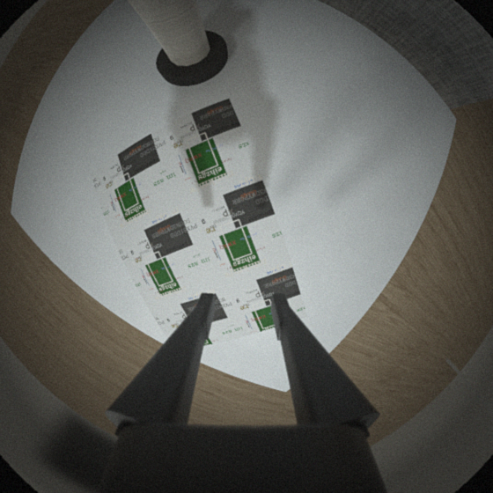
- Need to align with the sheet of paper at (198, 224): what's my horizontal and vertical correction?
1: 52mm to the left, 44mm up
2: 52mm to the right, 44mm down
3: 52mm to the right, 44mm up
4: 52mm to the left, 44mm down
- 1
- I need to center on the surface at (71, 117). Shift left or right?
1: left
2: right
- 1
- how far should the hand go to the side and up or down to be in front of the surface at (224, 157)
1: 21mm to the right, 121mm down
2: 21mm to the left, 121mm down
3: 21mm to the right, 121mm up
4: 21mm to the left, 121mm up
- 4
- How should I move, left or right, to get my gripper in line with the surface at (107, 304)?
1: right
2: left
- 2
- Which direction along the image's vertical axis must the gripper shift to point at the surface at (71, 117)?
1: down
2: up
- 2
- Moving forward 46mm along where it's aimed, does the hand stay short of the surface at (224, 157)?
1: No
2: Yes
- 2
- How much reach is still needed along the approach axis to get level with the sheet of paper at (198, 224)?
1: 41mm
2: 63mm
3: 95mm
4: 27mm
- 3
